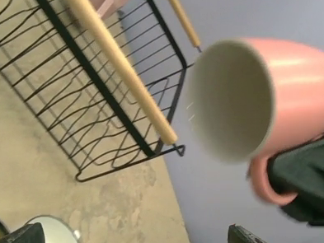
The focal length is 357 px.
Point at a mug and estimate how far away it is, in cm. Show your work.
Position in the image: (259, 97)
Opposite edges: (202, 143), (315, 47)
Apparent size = √((315 − 202)² + (143 − 47)²) = 148 px
Physical size ≈ 9.7 cm
Depth = focal length × physical size / apparent size = 357 × 9.7 / 148 = 23.4 cm
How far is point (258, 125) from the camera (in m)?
0.236
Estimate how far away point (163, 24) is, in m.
0.805
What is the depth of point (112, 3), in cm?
70.5
